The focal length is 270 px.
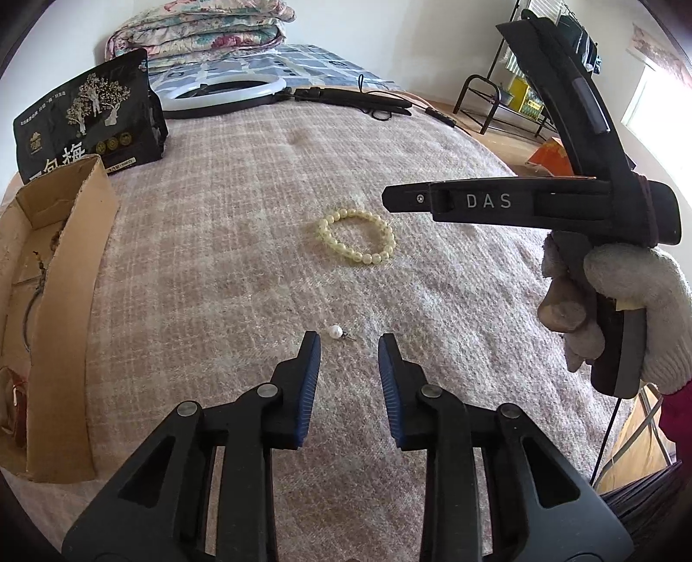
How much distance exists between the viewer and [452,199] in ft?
0.334

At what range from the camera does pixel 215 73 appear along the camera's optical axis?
21.36 inches

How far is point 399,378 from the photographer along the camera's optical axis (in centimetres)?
8.1

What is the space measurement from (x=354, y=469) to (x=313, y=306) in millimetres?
105

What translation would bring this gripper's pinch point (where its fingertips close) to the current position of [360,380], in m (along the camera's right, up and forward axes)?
(0.009, -0.029, 0.019)

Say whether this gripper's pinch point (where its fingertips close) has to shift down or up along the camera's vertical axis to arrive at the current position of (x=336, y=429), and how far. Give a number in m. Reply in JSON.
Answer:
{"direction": "down", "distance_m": 0.052}

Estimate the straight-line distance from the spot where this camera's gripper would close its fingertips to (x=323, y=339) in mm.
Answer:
33

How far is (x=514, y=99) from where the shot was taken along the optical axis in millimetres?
1405

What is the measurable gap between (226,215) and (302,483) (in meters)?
0.203

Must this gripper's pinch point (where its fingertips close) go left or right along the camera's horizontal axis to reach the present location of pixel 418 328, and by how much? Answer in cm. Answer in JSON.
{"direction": "right", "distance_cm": 4.9}

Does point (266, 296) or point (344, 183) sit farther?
point (344, 183)

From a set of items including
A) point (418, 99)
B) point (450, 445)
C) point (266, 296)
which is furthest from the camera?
point (418, 99)

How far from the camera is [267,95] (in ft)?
1.143

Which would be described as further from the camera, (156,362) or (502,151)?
(502,151)

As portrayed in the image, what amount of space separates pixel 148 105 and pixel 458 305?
0.370 meters

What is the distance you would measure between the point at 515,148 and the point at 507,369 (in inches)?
78.09

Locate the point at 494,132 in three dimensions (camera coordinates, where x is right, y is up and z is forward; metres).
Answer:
(1.101, 1.048, 1.573)

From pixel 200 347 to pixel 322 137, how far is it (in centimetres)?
28.2

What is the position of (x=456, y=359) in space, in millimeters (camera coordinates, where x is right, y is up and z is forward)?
(75, -60, 165)

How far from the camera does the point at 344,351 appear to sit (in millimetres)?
158

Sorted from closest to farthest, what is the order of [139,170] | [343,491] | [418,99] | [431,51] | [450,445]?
[450,445], [343,491], [139,170], [418,99], [431,51]

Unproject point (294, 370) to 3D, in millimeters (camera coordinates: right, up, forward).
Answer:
(-17, -32, 83)

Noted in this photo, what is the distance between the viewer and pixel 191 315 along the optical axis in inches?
5.88

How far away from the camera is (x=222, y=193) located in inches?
8.63

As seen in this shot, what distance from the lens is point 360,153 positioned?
29.8 cm

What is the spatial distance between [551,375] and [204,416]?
0.814 ft

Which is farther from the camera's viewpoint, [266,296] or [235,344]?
[266,296]
